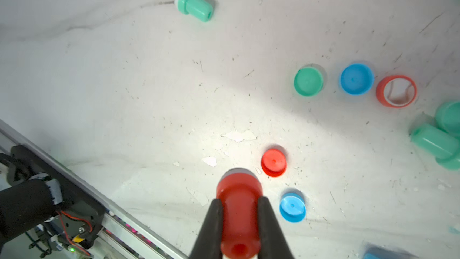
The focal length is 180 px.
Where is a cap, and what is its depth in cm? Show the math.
Location: (273, 159)
Edge pixels: (261, 162), (286, 162)
Apparent size = 286 − 261 = 25 px
Real size ≈ 2.6 cm
Distance = focal length × real size / apparent size = 180 × 2.6 / 25 = 18.7 cm
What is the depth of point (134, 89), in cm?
23.4
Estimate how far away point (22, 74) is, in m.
0.291
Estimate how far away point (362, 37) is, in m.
0.163
